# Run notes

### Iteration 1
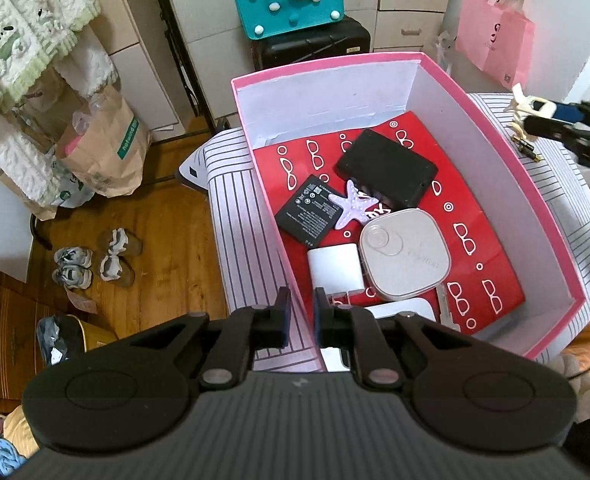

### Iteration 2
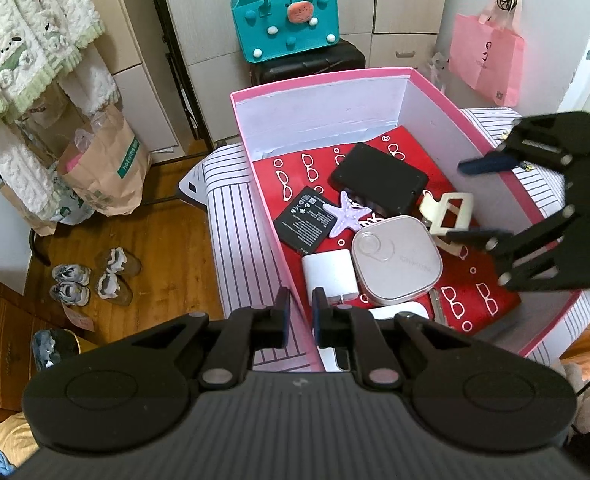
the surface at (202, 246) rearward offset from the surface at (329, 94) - 77.0 cm
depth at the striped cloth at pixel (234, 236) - 29.0 cm
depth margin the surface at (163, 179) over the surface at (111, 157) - 41.3 cm
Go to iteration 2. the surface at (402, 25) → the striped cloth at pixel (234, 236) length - 111.9 cm
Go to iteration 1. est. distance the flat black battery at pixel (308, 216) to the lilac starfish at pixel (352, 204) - 4.3 cm
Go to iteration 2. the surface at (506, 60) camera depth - 55.6 cm
